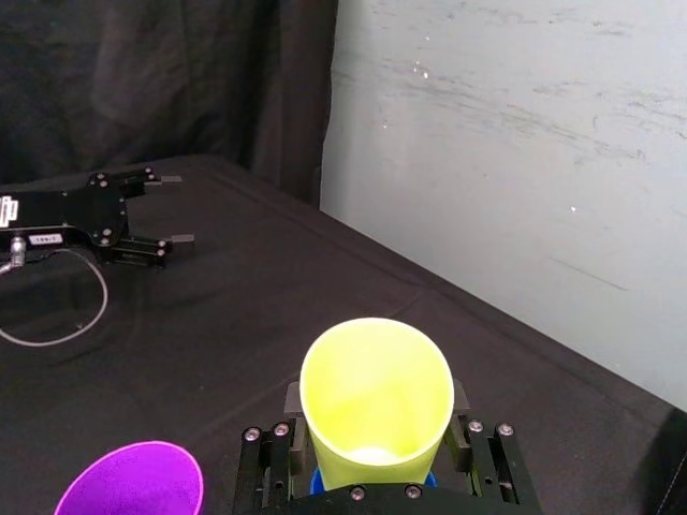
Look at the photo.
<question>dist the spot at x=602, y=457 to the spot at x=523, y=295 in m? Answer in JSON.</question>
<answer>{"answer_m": 0.442}</answer>
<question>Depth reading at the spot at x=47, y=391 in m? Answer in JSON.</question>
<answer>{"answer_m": 0.340}</answer>
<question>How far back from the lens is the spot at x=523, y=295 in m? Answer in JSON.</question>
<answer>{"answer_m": 0.740}</answer>
